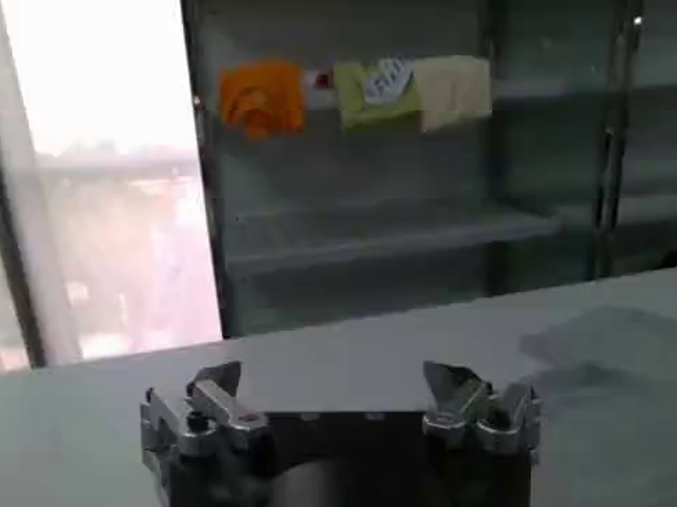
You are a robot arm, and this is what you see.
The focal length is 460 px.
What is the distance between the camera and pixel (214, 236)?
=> 137.6 cm.
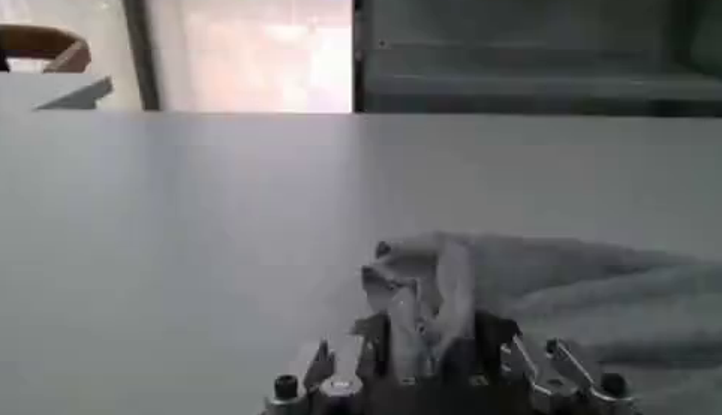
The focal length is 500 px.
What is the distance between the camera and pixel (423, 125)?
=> 52.7 cm.
